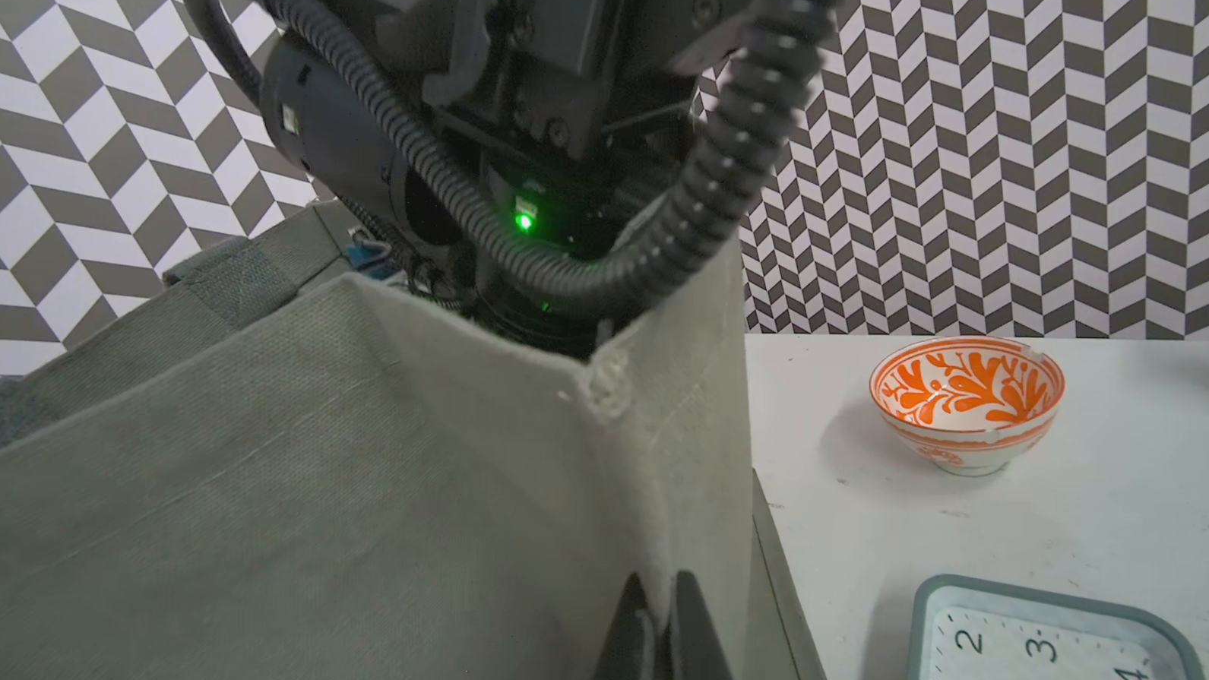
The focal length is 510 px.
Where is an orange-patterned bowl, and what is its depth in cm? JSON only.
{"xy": [967, 402], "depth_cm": 37.8}
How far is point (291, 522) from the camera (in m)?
0.139
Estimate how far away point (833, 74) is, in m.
0.549
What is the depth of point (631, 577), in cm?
8.9
